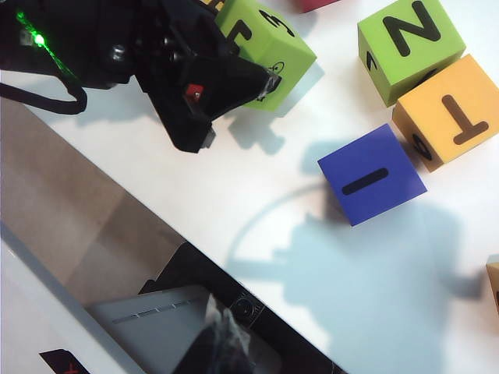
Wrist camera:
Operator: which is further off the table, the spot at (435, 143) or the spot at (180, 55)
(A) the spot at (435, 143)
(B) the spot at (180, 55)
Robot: (B)
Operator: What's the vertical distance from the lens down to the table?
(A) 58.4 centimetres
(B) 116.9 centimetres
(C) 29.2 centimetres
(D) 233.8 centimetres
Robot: (C)
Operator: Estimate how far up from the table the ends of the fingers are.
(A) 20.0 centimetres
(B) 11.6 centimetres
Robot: (A)
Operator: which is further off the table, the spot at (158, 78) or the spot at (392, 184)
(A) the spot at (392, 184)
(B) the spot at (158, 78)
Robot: (B)
